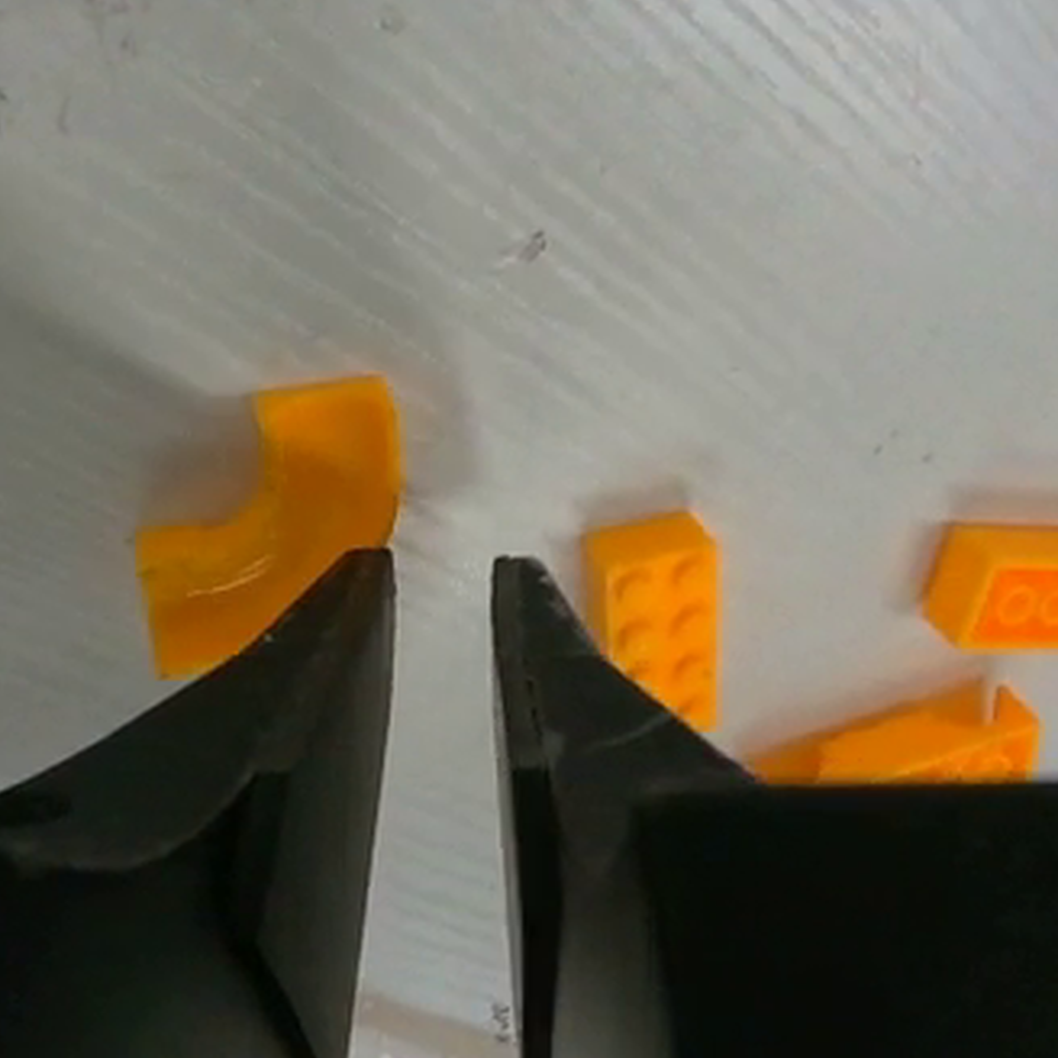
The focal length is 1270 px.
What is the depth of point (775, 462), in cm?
17.5
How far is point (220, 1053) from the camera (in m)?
0.07
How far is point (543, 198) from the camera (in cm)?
14.8
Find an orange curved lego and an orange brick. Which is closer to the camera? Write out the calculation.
Orange curved lego: at (227, 578), depth ≈ 14.7 cm
Orange brick: at (1008, 588), depth ≈ 18.4 cm
Compare the depths: 14.7 < 18.4
Answer: orange curved lego
